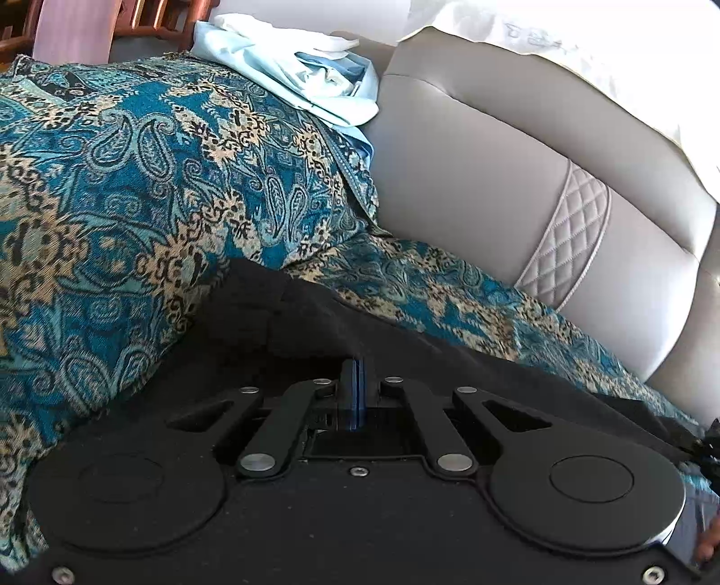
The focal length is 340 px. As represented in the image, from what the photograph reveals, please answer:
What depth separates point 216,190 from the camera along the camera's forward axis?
256 mm

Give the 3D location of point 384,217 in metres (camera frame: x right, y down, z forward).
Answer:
(0.040, -0.102, 0.515)

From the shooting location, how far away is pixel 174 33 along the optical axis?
0.687 meters

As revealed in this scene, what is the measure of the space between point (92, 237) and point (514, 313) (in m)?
0.470

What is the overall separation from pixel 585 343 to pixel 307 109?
52.7 cm

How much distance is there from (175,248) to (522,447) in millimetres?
240

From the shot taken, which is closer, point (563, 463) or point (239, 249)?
point (563, 463)

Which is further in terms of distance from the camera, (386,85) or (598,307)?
(386,85)

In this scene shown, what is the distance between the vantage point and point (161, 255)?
0.208 meters

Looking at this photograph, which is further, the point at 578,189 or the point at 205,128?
the point at 578,189

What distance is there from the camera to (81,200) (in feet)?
0.504

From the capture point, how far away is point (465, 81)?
0.457 m

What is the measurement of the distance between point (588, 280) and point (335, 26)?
2.660 feet

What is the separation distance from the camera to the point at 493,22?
0.409 meters

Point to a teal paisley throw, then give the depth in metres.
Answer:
(117, 189), 0.178 metres

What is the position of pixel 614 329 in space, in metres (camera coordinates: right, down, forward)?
(0.427, 0.078, 0.436)

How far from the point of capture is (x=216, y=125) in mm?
272

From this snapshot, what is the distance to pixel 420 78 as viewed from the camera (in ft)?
1.583
